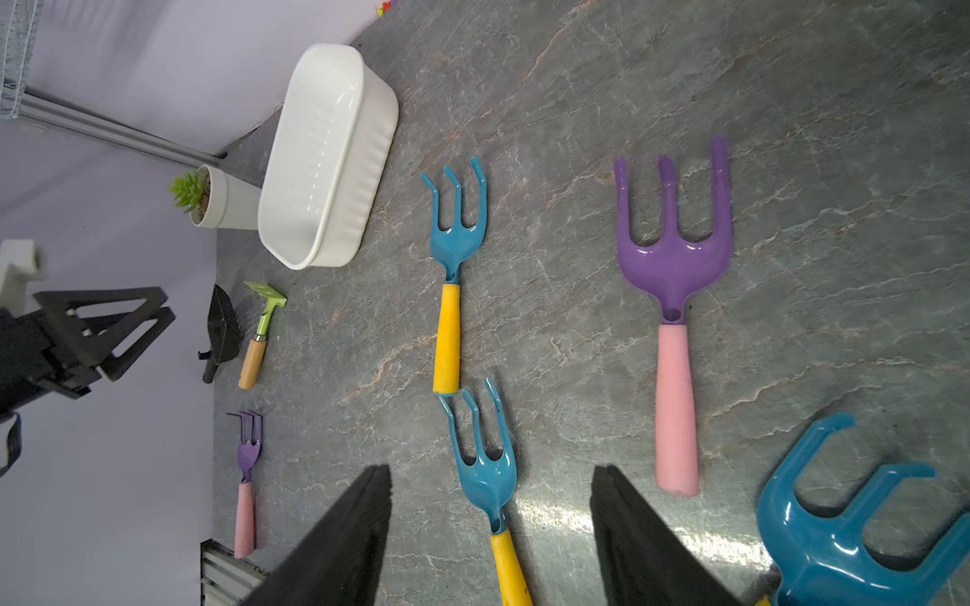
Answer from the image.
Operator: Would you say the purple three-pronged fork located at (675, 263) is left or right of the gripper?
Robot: My answer: right.
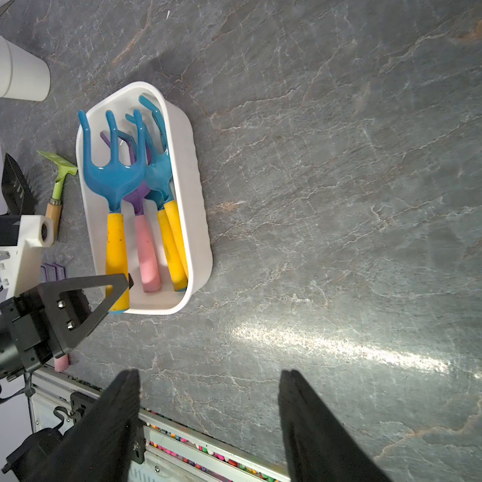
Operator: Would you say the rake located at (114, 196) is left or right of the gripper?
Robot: My answer: left.
